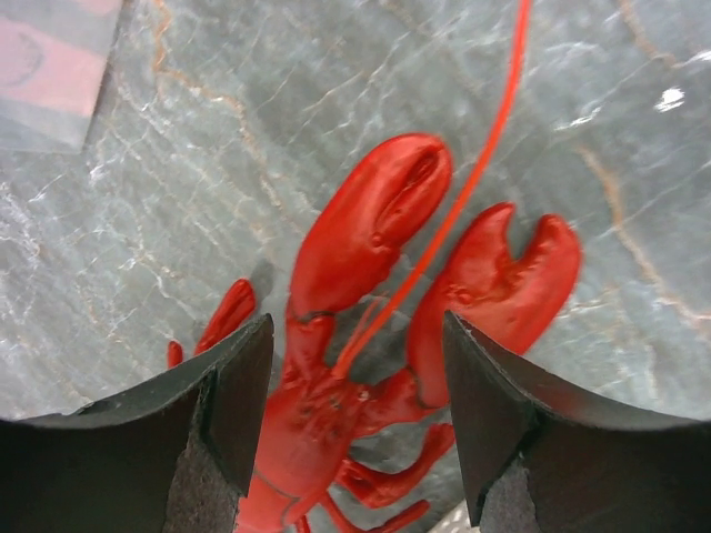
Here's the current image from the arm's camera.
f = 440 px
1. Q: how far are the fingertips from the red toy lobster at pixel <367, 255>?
I'd put it at 2.5 centimeters.
